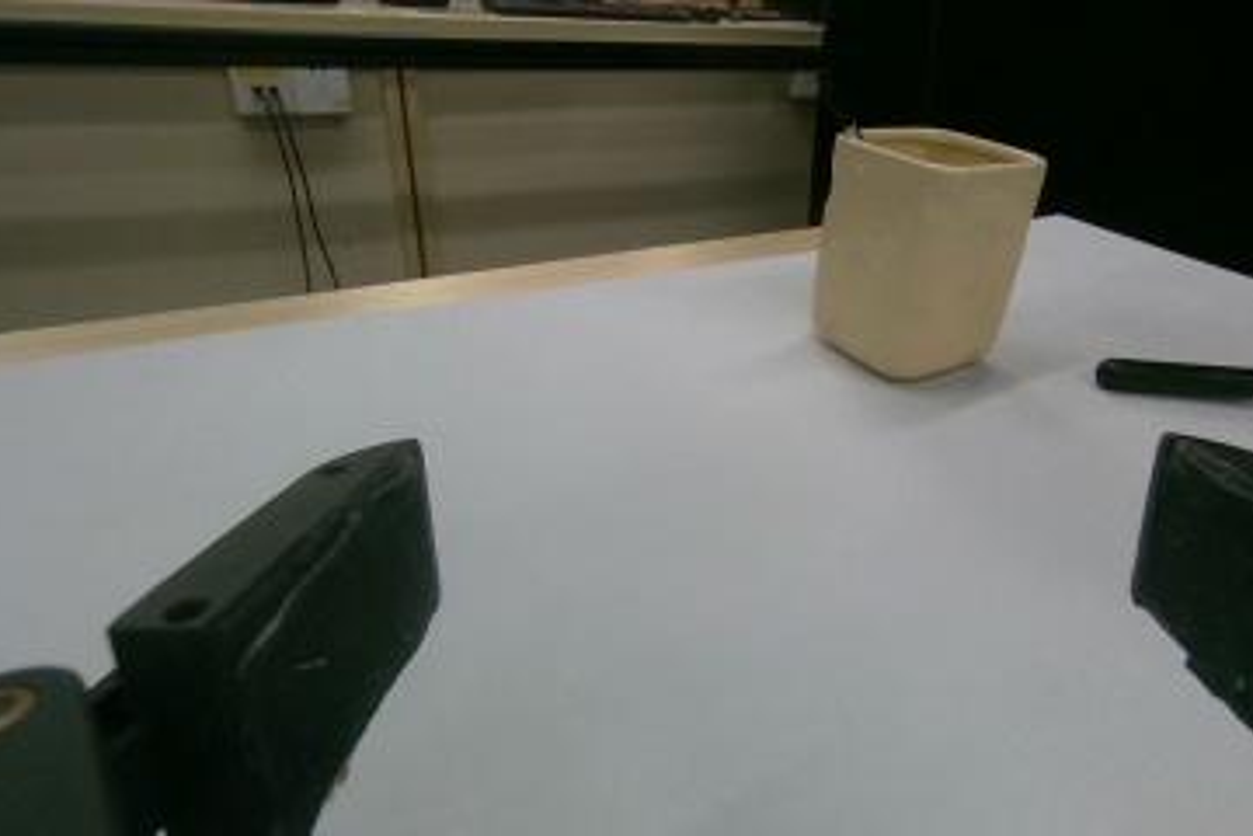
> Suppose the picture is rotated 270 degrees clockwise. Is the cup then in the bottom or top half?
Top.
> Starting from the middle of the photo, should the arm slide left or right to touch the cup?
Right.
